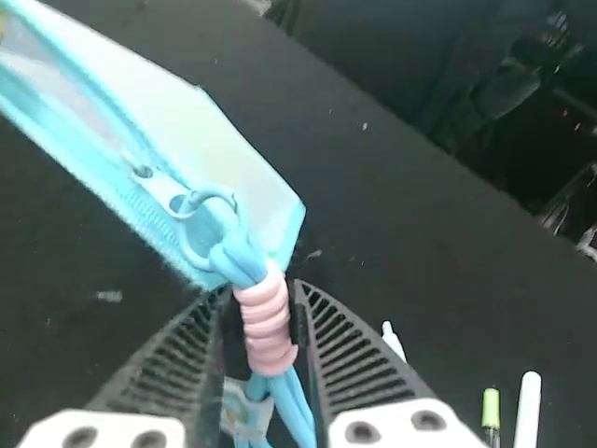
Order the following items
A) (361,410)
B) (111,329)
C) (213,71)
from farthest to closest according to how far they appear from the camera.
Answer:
(213,71), (111,329), (361,410)

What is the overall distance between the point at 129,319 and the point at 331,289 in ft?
0.46

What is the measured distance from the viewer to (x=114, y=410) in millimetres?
78

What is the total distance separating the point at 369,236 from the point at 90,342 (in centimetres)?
21.7

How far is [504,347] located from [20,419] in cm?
31.7

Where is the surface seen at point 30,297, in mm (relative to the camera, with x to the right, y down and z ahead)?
(-160, 47, 258)

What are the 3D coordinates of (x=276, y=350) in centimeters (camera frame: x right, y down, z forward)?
(-0.5, 3.9, 12.6)

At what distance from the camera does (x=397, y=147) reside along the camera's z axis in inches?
16.84

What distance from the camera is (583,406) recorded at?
30.4cm

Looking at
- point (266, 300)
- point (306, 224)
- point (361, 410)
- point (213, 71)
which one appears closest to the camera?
point (361, 410)

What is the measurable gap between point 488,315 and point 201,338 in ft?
0.96

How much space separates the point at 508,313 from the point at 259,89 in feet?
1.00

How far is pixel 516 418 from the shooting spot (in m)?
0.29

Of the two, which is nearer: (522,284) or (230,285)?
(230,285)

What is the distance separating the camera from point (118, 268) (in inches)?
11.13

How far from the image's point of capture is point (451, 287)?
0.34 metres

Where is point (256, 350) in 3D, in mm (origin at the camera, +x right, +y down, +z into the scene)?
(-11, 39, 125)

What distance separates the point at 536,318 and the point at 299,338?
29.7 centimetres

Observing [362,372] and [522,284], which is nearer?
[362,372]

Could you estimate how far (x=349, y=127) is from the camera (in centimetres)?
42.8

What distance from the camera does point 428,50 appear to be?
2.166 feet

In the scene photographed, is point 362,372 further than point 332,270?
No

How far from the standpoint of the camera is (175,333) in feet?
0.33
